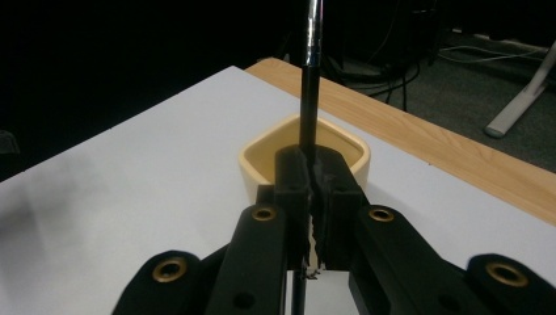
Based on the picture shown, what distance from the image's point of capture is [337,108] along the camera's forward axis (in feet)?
1.520

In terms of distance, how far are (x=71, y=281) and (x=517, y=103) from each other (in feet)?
5.476

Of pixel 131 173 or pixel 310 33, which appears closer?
pixel 310 33

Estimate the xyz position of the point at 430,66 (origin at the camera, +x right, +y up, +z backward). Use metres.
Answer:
(0.878, 0.521, -1.625)

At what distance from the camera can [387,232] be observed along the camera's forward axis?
66 mm

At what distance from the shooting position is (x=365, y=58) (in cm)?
162.0

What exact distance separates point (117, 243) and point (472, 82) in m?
1.747

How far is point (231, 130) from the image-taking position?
42.2cm

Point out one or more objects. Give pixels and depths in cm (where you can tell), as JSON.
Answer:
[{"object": "cream square cup", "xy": [258, 163]}, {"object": "thin black pen", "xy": [310, 79], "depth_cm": 9.7}]

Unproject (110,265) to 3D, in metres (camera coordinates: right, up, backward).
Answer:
(-0.171, -0.111, -0.290)

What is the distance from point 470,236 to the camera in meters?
0.271

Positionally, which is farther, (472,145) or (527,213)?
(472,145)

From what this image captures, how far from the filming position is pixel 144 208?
1.107ft

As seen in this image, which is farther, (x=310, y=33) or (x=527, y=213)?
(x=527, y=213)

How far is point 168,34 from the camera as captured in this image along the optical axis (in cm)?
84.5

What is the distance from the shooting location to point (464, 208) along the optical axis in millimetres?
293

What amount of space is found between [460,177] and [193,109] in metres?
0.397

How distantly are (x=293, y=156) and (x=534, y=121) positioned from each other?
1606mm
